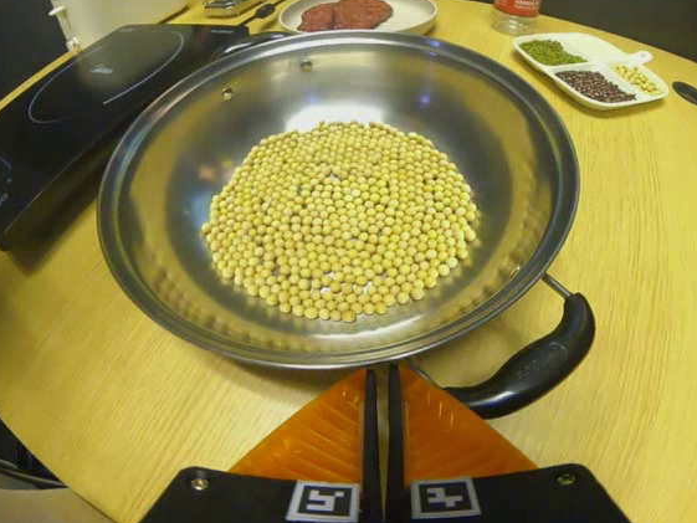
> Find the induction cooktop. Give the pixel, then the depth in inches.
column 72, row 116, 11 in
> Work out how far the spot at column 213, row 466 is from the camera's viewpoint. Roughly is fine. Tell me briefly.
About 7 in from the camera.
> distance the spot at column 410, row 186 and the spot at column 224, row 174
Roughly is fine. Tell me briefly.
Approximately 5 in.
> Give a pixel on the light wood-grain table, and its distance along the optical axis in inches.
column 695, row 251, 8 in
